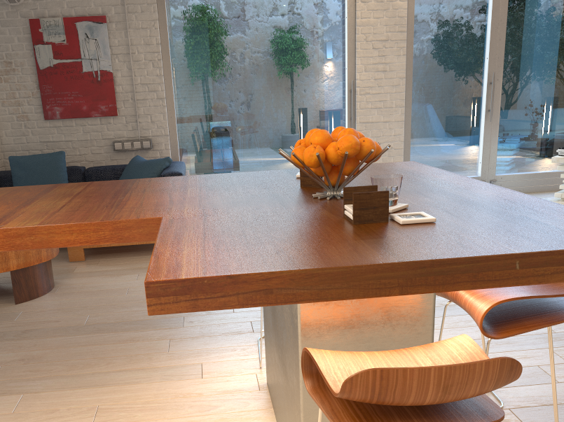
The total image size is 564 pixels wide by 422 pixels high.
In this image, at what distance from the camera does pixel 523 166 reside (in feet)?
24.0

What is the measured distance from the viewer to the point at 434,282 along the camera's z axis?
1263mm

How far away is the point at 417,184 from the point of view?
2248 mm

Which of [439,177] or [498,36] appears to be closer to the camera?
[439,177]

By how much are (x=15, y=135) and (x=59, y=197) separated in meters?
4.53

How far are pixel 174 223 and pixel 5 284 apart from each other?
328 centimetres

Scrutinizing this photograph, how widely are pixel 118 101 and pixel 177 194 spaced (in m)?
4.55

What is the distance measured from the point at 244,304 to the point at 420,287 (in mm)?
362

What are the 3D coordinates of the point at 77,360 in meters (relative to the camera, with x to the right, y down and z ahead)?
(-1.06, 0.76, 3.04)

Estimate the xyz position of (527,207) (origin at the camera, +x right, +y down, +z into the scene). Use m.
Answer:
(0.68, -0.01, 1.74)

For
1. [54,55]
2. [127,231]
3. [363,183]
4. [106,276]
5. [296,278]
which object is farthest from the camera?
[54,55]

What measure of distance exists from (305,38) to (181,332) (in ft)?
14.0

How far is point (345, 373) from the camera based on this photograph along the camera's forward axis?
1.30m

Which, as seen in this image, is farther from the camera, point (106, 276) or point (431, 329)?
point (106, 276)

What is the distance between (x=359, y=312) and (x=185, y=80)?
17.8 ft

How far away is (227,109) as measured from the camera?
6.76 metres

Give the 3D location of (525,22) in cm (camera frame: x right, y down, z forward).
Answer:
(259, -198, 704)

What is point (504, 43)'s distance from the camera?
698 cm

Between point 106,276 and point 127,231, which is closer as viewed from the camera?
point 127,231

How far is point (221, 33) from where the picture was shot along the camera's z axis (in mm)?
6621

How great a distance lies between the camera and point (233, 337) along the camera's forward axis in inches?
129

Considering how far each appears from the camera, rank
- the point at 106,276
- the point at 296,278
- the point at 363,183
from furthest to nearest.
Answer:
the point at 106,276 > the point at 363,183 > the point at 296,278

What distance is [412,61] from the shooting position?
688 cm
